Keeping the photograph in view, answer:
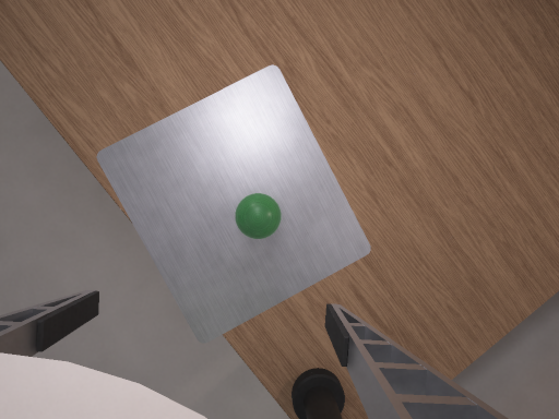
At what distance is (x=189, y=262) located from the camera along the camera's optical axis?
1.489 ft

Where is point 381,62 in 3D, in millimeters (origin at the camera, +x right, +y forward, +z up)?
(179, 469, 257)

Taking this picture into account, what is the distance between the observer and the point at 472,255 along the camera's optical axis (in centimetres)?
48.5

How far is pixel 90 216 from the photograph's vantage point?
4.011ft

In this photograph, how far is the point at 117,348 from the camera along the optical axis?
123.9cm

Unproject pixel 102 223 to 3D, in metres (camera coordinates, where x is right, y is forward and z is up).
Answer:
(-0.812, 1.226, -0.062)

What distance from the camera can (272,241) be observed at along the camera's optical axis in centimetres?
46.2

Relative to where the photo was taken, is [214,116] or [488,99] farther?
[488,99]

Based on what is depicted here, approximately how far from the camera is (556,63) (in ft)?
1.603

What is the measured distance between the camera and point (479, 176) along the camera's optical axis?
48.3 cm

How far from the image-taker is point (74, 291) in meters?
1.224

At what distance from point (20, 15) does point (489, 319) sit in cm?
95.3

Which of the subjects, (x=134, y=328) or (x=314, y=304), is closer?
(x=314, y=304)

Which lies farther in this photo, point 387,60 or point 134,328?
point 134,328

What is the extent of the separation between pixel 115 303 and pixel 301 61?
1308mm

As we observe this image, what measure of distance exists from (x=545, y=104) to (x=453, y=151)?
0.638ft

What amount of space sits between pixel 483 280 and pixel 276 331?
1.260 feet

